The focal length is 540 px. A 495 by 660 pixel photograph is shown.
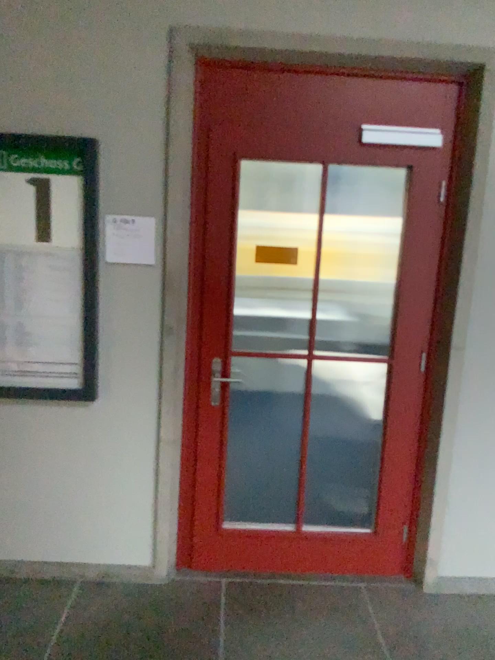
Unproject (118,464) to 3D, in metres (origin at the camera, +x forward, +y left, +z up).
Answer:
(2.52, 0.59, -0.65)

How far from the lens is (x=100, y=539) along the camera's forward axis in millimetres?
2572

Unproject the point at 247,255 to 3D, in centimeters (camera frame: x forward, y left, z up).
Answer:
(244, 0, 30)

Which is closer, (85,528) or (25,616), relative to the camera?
(25,616)

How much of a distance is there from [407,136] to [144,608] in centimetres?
236

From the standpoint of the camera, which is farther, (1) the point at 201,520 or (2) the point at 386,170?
(1) the point at 201,520

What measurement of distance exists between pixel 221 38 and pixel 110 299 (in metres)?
1.17

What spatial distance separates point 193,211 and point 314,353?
32.9 inches

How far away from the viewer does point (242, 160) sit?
237cm

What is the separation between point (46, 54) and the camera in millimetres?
2223

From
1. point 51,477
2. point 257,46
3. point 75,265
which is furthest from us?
point 51,477

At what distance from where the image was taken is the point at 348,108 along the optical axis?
7.77 feet

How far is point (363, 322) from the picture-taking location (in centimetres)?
248

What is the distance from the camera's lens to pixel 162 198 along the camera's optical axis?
2307 mm

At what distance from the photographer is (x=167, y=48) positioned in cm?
222

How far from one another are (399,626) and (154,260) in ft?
6.26

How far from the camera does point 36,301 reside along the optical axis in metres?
2.39

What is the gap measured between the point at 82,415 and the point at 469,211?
6.38 ft

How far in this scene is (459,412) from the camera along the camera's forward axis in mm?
2482

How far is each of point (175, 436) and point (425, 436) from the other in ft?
3.86

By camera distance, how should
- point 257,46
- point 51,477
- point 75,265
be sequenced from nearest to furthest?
point 257,46, point 75,265, point 51,477

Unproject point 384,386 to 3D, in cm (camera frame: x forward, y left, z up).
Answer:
(255, -64, -30)

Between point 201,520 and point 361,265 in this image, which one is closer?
point 361,265
